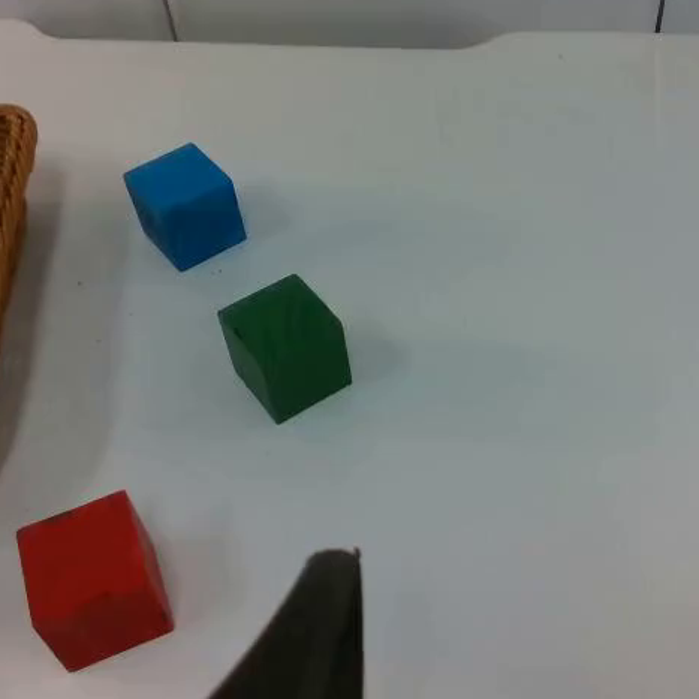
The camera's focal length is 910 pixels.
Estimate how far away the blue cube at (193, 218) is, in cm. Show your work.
Real span ≈ 6.7 cm
Edges: (163, 156), (212, 255)
Span in the image = √((212 - 163)² + (255 - 156)²) = 110 px
Depth = focal length · real span / span in the image = 910 · 6.7 / 110 = 55.4 cm
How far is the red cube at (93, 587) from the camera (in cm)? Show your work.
Real span ≈ 6.6 cm
Edges: (65, 513), (117, 651)
Span in the image = √((117 - 65)² + (651 - 513)²) = 147 px
Depth = focal length · real span / span in the image = 910 · 6.6 / 147 = 40.9 cm
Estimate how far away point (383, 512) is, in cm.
45.5
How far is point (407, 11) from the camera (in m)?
0.747
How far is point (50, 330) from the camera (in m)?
0.550
